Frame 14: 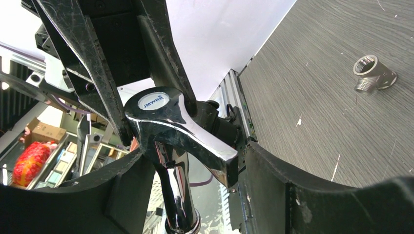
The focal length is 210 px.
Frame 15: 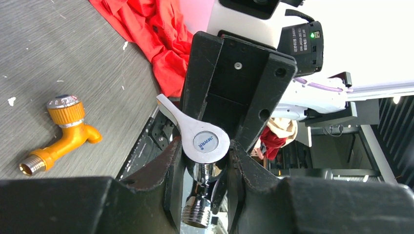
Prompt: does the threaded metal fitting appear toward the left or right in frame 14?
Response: right

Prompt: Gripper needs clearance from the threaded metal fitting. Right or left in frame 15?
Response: right

